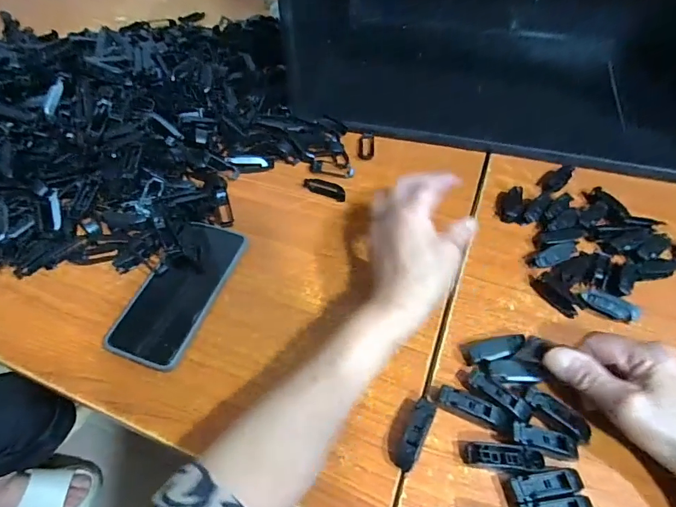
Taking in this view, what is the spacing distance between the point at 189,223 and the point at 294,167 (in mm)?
158

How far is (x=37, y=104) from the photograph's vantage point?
1.581 ft

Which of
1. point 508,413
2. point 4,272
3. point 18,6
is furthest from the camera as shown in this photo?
point 18,6

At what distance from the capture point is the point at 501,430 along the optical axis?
335mm

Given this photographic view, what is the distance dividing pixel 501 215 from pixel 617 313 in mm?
149

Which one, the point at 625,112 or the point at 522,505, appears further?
the point at 625,112

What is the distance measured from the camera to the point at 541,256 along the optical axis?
44.3cm

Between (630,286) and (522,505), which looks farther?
(630,286)

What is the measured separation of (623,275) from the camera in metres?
0.429

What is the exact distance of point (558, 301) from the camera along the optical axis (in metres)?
0.423

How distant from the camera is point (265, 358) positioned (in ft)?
1.245

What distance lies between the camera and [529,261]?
1.465 feet

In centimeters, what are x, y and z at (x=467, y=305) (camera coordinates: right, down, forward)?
(12.7, 5.2, 41.9)

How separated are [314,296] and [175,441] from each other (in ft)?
0.585

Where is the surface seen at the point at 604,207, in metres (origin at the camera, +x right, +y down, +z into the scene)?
(0.298, -0.052, 0.487)

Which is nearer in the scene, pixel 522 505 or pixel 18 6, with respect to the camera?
pixel 522 505

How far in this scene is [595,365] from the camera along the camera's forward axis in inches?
12.91

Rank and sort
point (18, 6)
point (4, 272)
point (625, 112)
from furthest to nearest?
point (18, 6), point (625, 112), point (4, 272)

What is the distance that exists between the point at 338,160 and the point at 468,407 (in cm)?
33.6

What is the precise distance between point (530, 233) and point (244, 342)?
0.329 metres

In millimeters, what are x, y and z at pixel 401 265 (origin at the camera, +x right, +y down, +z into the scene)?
(51, 10, 339)

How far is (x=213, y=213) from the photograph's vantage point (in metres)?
0.488

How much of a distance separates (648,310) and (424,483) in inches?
11.24
